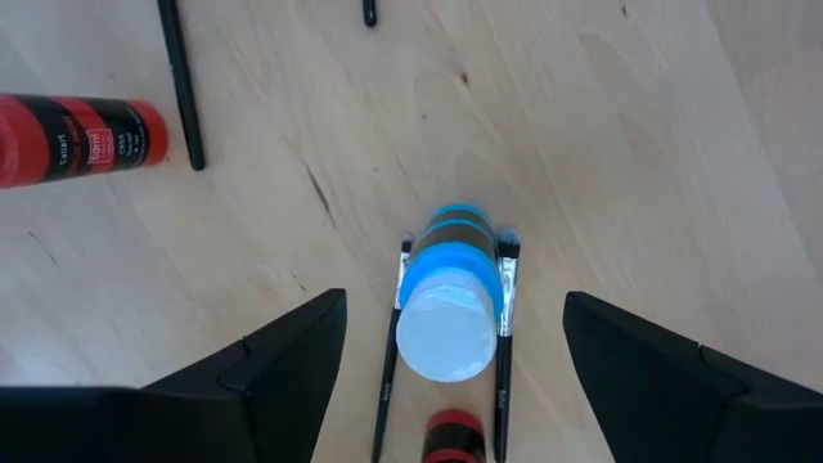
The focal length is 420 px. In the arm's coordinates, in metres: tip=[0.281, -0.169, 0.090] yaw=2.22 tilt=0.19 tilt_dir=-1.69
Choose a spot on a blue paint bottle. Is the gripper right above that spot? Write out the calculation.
Blue paint bottle: pixel (448, 337)
Where the gripper would land: (453, 308)
Offset right in the picture ≈ -0.001 m
Offset up in the picture ≈ -0.008 m
Picture right, in the arm's axes = (cos(yaw), sin(yaw)) = (cos(2.22), sin(2.22)) = (-0.605, 0.797)
Picture up, in the arm's axes = (-sin(yaw), cos(yaw)) = (-0.797, -0.605)
Move = offset right · picture right + offset up · picture up = -0.001 · (-0.605, 0.797) + (-0.008) · (-0.797, -0.605) = (0.007, 0.004) m
Target = tip + move = (0.281, -0.169) + (0.007, 0.004) = (0.288, -0.165) m
Distance to move = √(0.007² + 0.004²) = 0.008 m
Lined up (within 0.02 m)? 0.008 < 0.02, so yes
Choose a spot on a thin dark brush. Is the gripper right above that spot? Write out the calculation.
Thin dark brush: pixel (385, 373)
Where the gripper would land: (453, 308)
Offset right in the picture ≈ -0.041 m
Offset up in the picture ≈ -0.081 m
Picture right, in the arm's axes = (cos(yaw), sin(yaw)) = (cos(2.22), sin(2.22)) = (-0.605, 0.797)
Picture up, in the arm's axes = (-sin(yaw), cos(yaw)) = (-0.797, -0.605)
Move = offset right · picture right + offset up · picture up = -0.041 · (-0.605, 0.797) + (-0.081) · (-0.797, -0.605) = (0.089, 0.016) m
Target = tip + move = (0.281, -0.169) + (0.089, 0.016) = (0.370, -0.153) m
Distance to move = √(0.089² + 0.016²) = 0.090 m
Lined up (within 0.02 m)? 0.090 ≥ 0.02, so no
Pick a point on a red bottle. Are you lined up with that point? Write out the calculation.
Red bottle: pixel (77, 139)
Where the gripper would land: (453, 308)
Offset right in the picture ≈ -0.149 m
Offset up in the picture ≈ 0.045 m
Picture right, in the arm's axes = (cos(yaw), sin(yaw)) = (cos(2.22), sin(2.22)) = (-0.605, 0.797)
Picture up, in the arm's axes = (-sin(yaw), cos(yaw)) = (-0.797, -0.605)
Move = offset right · picture right + offset up · picture up = -0.149 · (-0.605, 0.797) + 0.045 · (-0.797, -0.605) = (0.054, -0.146) m
Target = tip + move = (0.281, -0.169) + (0.054, -0.146) = (0.335, -0.315) m
Distance to move = √(0.054² + (-0.146)²) = 0.156 m
Lined up (within 0.02 m)? 0.156 ≥ 0.02, so no
